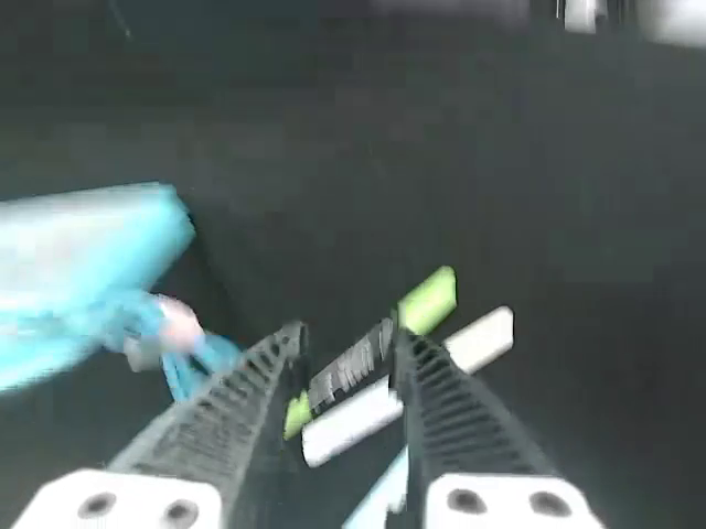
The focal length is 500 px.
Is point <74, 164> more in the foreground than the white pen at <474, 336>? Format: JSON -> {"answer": false}
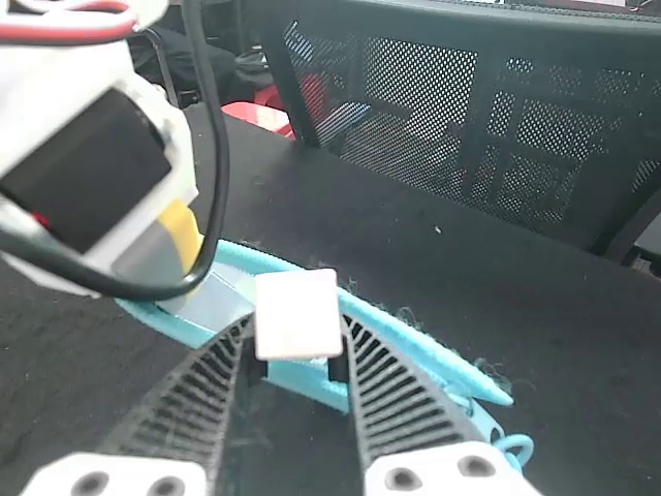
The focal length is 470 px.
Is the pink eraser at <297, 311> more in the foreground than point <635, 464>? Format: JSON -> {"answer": true}
